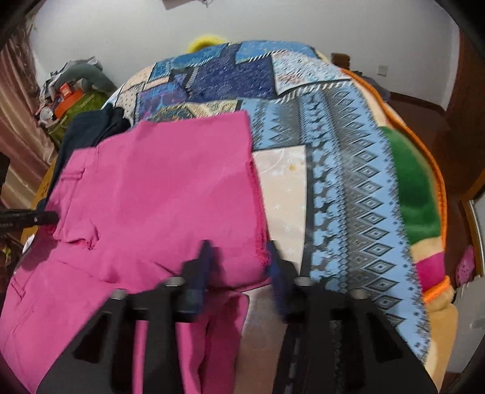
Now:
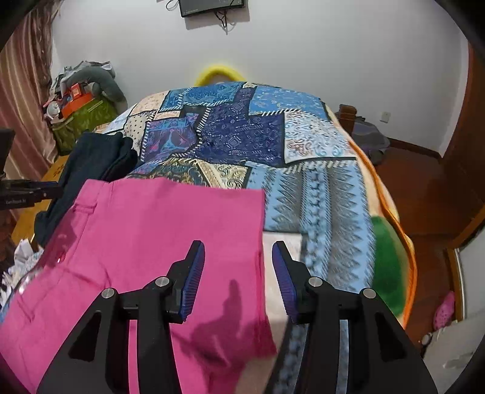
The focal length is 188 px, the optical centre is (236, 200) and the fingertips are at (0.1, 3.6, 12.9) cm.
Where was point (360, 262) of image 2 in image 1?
[379, 168]
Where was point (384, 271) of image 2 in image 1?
[408, 180]
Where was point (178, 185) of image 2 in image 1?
[159, 124]
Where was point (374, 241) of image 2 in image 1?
[390, 145]
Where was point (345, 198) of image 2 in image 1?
[346, 111]
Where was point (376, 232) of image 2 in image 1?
[389, 138]
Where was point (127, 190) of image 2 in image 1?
[112, 147]
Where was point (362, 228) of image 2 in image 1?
[373, 135]
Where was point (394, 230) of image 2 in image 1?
[408, 139]
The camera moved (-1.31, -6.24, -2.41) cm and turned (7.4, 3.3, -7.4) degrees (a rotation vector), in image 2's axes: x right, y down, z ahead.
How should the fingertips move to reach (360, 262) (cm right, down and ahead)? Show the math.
Match in image 1: (379, 168)
Lens distortion: too large to triangulate
Estimated depth ≈ 16.5 cm
Right of the camera ≈ 13.6 cm
Down from the camera ≈ 6.8 cm
Offset = (right, down, depth) − fingertips = (13.6, 6.8, 16.5) − (0.1, 3.6, 12.9) = (13.5, 3.2, 3.6) cm
Between the fingers? no
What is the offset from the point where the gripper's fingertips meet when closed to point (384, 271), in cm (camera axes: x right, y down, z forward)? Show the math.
Match in image 1: (408, 180)
Lens distortion: too large to triangulate
Estimated depth ≈ 14.9 cm
Right of the camera ≈ 16.5 cm
Down from the camera ≈ 7.9 cm
Offset = (right, down, depth) − fingertips = (16.5, 7.9, 14.9) − (0.1, 3.6, 12.9) = (16.4, 4.3, 2.0) cm
Between the fingers? no
